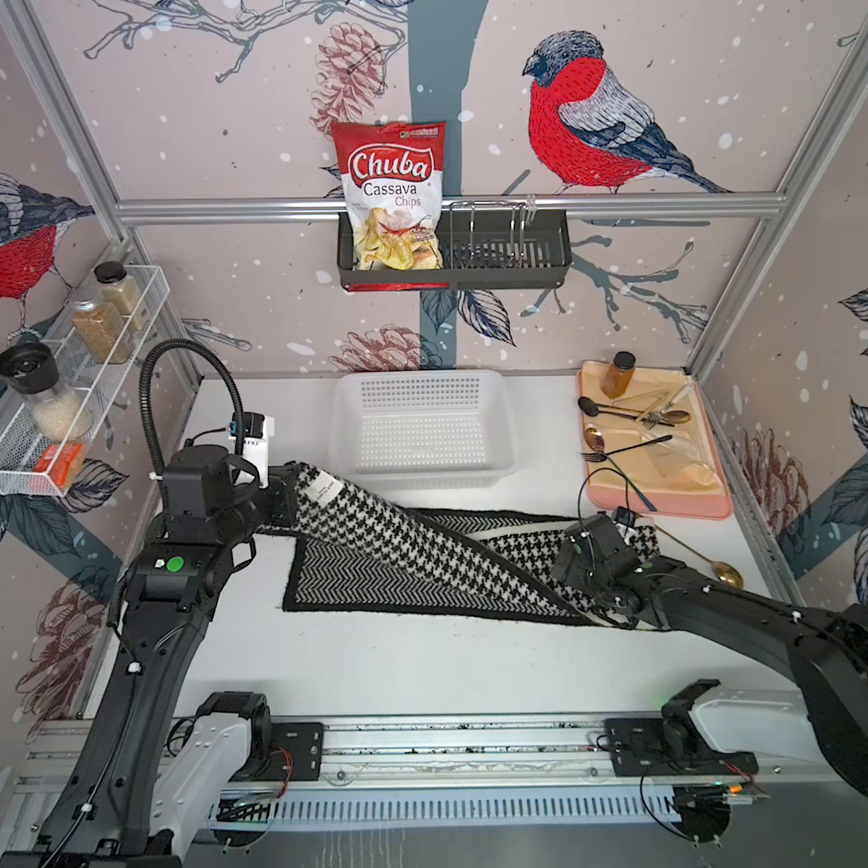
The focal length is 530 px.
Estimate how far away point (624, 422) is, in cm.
113.4
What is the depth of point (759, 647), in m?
0.497
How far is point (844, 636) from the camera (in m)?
0.472
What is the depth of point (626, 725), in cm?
76.2
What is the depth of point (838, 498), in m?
0.864
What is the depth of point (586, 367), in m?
1.222
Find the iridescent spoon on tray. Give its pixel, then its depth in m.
(672, 414), 1.133 m
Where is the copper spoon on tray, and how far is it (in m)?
(592, 437), 1.081 m
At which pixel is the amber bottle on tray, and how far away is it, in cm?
(616, 379), 114.6 cm
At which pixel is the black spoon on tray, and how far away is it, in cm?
(586, 406), 115.0 cm
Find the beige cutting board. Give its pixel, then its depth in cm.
(657, 434), 111.3 cm
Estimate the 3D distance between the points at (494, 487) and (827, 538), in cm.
56.5
